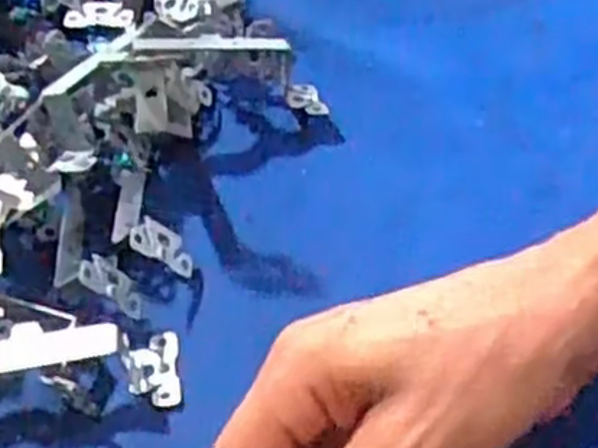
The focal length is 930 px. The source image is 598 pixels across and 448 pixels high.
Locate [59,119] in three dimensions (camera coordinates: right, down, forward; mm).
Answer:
(-98, -43, 389)

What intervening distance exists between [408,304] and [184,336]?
13.0cm

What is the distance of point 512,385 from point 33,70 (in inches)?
10.89

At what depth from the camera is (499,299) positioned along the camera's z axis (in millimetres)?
285

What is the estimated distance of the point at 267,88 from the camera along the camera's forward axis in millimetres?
456

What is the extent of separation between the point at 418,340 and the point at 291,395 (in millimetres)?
42

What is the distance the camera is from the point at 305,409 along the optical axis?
0.286 m

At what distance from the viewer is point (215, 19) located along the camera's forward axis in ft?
1.446

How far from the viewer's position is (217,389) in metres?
0.372

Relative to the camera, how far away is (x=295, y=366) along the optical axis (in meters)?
0.287

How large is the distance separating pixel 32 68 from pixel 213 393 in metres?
0.180

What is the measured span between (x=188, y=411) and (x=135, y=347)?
3.7 centimetres

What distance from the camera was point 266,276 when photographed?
400 millimetres

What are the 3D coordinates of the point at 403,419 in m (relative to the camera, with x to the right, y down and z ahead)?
(0.031, 0.058, 0.276)

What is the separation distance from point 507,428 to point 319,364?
6.0cm

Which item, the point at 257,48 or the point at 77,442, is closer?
the point at 77,442

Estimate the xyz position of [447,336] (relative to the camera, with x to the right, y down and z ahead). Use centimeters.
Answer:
(4.5, 3.4, 27.9)

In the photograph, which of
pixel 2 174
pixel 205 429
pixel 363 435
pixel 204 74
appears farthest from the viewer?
pixel 204 74

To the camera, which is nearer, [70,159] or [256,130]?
[70,159]

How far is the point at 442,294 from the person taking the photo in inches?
11.39

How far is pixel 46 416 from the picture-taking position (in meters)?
0.371

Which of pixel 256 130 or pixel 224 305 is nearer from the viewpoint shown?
pixel 224 305

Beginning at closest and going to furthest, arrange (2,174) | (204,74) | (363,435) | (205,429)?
1. (363,435)
2. (205,429)
3. (2,174)
4. (204,74)
